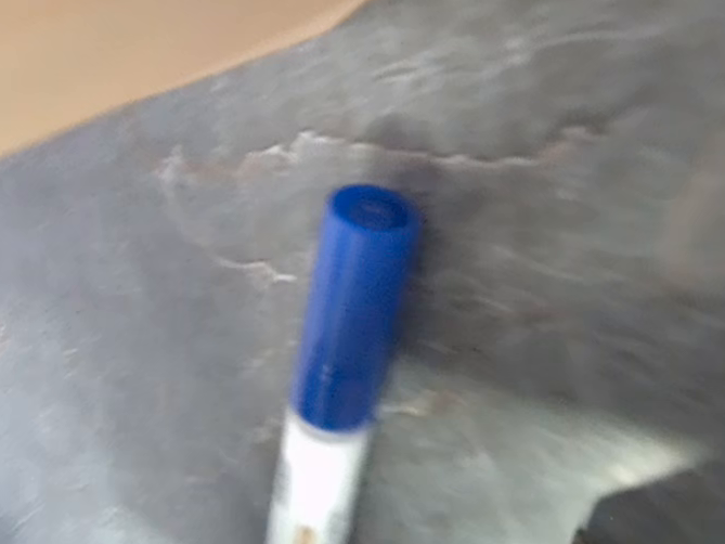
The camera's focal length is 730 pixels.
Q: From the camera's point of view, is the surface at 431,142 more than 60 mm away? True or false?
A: True
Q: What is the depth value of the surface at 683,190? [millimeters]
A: Its depth is about 76 mm.
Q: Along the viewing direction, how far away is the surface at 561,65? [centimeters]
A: The depth is 8.1 cm.
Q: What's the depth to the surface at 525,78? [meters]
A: Roughly 0.086 m from the viewpoint.
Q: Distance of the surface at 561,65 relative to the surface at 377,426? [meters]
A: approx 0.067 m
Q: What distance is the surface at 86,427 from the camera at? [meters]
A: About 0.226 m from the camera.
